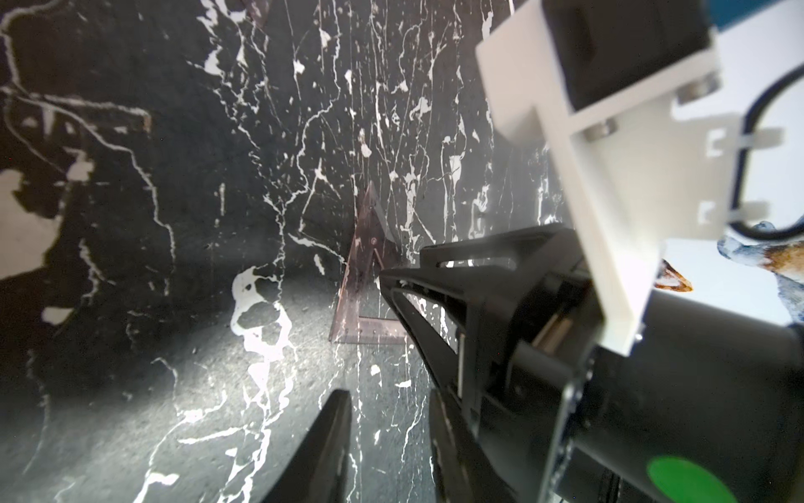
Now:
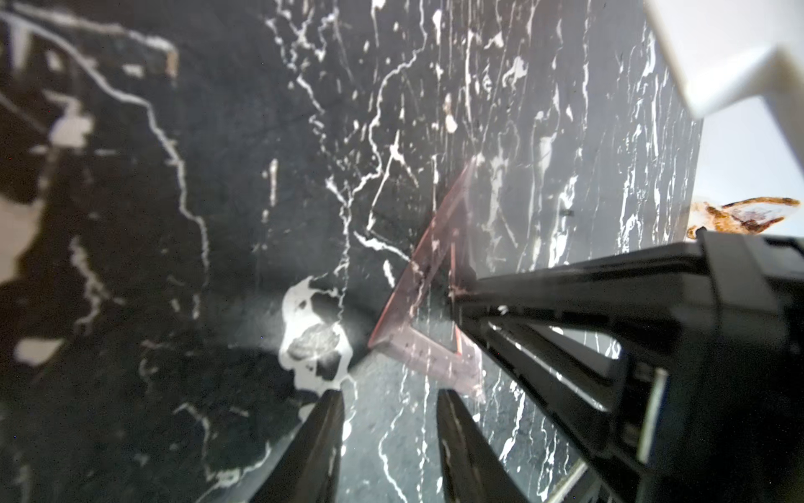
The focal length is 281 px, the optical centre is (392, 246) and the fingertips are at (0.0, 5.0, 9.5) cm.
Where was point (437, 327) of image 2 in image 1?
[365, 307]
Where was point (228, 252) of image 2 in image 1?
[189, 248]
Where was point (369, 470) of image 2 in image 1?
[311, 420]
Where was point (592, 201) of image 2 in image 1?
[507, 205]
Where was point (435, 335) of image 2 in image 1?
[363, 313]
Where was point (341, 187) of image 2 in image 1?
[275, 200]
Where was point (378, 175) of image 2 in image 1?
[306, 191]
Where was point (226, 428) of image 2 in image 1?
[190, 377]
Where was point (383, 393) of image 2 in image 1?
[319, 358]
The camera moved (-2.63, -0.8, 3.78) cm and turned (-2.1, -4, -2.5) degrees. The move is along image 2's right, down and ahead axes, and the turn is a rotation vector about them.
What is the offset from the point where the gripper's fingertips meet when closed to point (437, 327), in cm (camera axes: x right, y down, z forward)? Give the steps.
Match in image 1: (365, 307)
Lens distortion: small
Corrected for the turn = (365, 307) rotated by (2.1, 4, 2.5) degrees = (382, 295)
Parallax in x = 382 - 437 = -55 px
Pixels from centre = 382 - 392 = -10 px
Depth = (focal length * move right - pixels from centre * move ahead) / parallax = (281 * (-2.63) - (-10) * 3.78) / (-55) = (-739.03 - (-37.8)) / (-55) = -701.23 / (-55) = 12.7 cm
Right of the camera ≈ 2.0 cm
Down from the camera ≈ 3.5 cm
From the fingertips = (right, down, depth) - fingertips = (2.0, 3.5, 12.7) - (0.0, 5.0, 9.5) = (2.0, -1.5, 3.2) cm
Would the fingertips close on that exact spot? no
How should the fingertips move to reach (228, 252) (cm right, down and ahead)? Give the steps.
Match in image 1: (189, 248)
Lens distortion: small
Corrected for the turn = (189, 248) rotated by (2.1, 4, 2.5) degrees = (218, 230)
Parallax in y = 230 - 252 = -22 px
Pixels from centre = 230 - 246 = -16 px
Depth = (focal length * move down - pixels from centre * move ahead) / parallax = (281 * (-0.8) - (-16) * 3.78) / (-22) = (-224.8 - (-60.48)) / (-22) = -164.32 / (-22) = 7.5 cm
Right of the camera = (x - centre x) * depth / focal length = (228 - 392) * 7.5 / 281 = -4.4 cm
Down from the camera = (y - centre y) * depth / focal length = (252 - 246) * 7.5 / 281 = 0.2 cm
From the fingertips = (right, down, depth) - fingertips = (-4.4, 0.2, 7.5) - (0.0, 5.0, 9.5) = (-4.4, -4.8, -2.0) cm
Would the fingertips close on that exact spot? no
